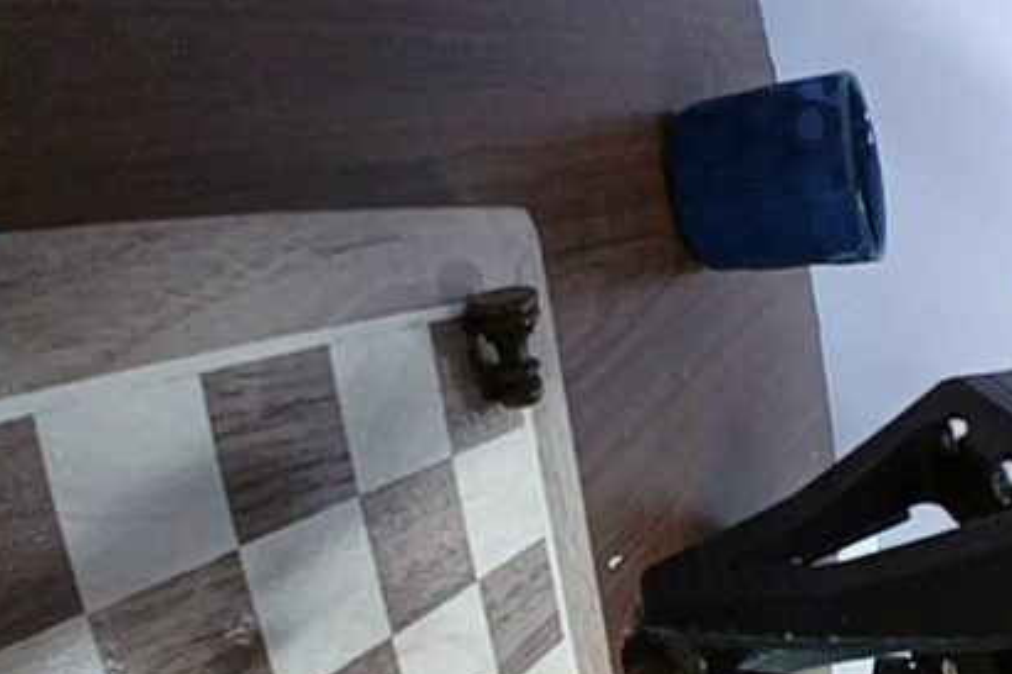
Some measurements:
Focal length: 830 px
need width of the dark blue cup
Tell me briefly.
Around 8.0 cm, I'd say.

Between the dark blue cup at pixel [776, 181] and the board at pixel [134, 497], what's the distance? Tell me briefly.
approx 29.2 cm

